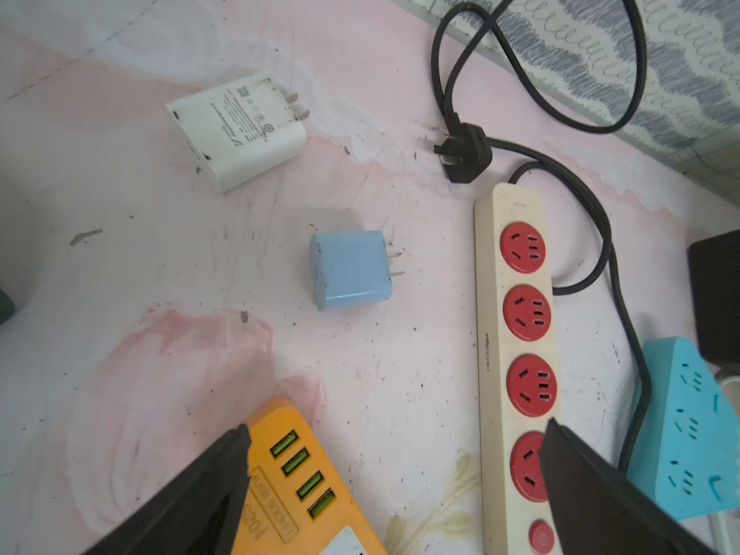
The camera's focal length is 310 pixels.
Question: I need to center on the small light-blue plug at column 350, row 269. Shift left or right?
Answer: Left.

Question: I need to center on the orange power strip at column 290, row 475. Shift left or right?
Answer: Left.

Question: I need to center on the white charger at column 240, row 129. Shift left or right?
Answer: Left.

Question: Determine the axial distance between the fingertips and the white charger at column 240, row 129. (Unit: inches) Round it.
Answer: 5 in.

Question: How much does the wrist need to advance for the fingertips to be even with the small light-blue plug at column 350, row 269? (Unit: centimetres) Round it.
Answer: 9 cm.

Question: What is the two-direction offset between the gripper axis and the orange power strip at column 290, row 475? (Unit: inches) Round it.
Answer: Left 2 in, then down 2 in.

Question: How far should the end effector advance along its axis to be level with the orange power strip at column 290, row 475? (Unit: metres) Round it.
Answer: 0.02 m.

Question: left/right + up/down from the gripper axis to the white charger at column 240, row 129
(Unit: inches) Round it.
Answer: Left 3 in, then up 3 in.

